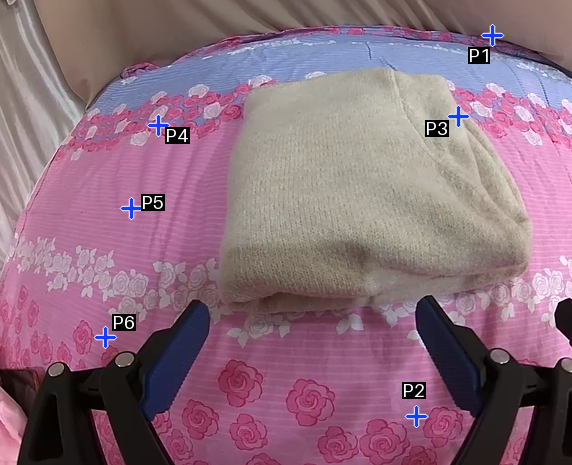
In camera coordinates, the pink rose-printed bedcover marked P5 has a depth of 305 millimetres.
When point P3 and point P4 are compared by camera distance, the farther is point P4.
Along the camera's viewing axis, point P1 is 361 millimetres out.
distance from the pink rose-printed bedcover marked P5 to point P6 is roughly 157 millimetres
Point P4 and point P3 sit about 402 millimetres from each other.
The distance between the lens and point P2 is 164 millimetres.
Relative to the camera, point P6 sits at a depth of 233 millimetres.
